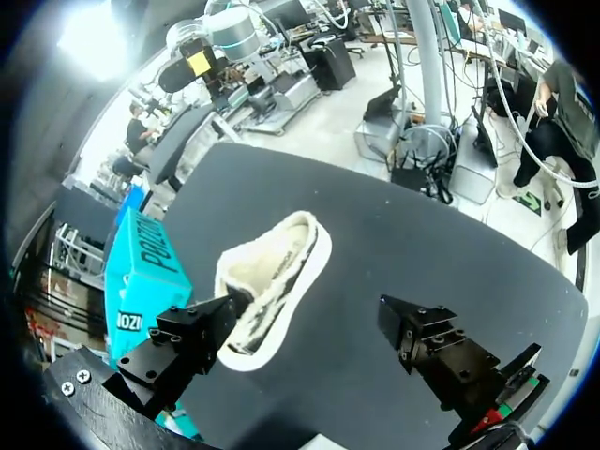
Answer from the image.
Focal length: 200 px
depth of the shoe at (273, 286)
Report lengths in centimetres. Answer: Roughly 20.1 cm.
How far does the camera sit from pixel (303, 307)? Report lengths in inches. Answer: Approximately 10.6 in.
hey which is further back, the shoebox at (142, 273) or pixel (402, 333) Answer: I think the shoebox at (142, 273).
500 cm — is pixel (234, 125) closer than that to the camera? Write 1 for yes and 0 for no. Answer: 1
